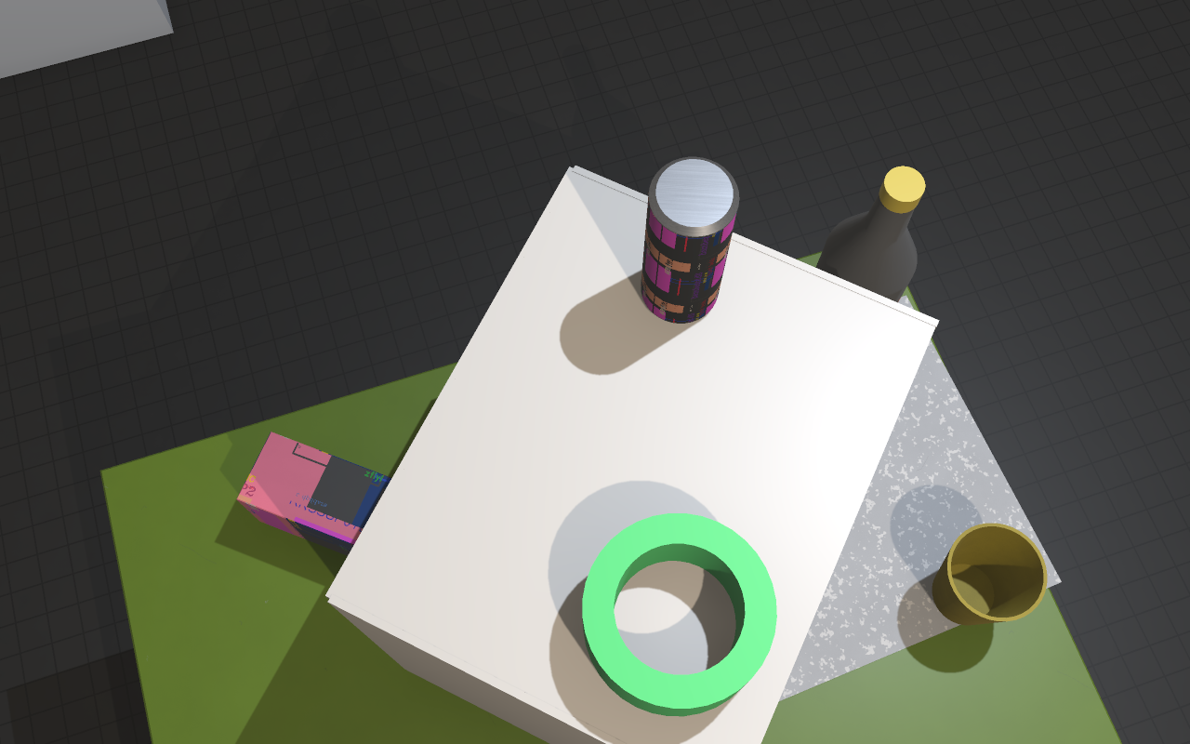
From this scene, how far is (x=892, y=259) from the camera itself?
0.945 meters

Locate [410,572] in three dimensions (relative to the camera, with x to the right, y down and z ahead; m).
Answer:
(-0.116, 0.126, 0.750)

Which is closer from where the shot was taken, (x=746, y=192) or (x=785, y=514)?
(x=785, y=514)

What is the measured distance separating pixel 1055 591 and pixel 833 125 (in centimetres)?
80.4

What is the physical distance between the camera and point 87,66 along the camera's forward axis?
199.6 centimetres

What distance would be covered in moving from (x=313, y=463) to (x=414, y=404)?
0.134 metres

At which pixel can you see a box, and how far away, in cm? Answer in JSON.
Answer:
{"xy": [311, 493], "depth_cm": 102.4}

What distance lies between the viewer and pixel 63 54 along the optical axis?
1.980 meters

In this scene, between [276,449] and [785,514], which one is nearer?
[785,514]

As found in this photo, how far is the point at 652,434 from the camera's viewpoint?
0.783 m

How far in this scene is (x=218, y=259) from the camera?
6.128ft

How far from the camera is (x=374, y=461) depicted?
3.659 ft

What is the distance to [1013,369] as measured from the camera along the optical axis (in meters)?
1.802

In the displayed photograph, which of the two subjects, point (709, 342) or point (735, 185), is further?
point (709, 342)

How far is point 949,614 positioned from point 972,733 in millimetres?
102

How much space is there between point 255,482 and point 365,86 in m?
1.115

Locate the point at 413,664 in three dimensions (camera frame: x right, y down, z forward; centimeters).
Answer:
(-14.0, 22.4, 91.9)

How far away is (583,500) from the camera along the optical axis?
767 mm
